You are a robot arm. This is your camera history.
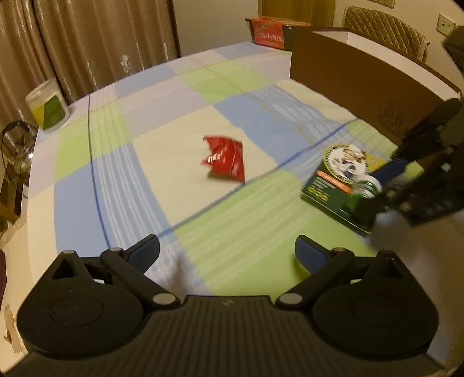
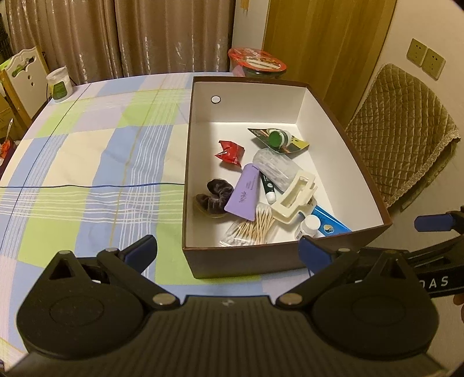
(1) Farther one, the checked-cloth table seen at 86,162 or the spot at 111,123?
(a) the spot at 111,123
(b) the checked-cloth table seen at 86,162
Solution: a
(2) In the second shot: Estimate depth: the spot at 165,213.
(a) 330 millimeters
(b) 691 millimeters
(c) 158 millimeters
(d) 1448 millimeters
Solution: a
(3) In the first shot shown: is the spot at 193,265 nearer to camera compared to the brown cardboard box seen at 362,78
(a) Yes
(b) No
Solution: a
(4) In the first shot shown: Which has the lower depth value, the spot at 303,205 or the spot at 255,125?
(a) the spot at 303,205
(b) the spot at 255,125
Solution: a
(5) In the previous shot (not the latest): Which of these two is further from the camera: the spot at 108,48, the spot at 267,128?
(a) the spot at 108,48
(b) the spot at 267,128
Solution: a
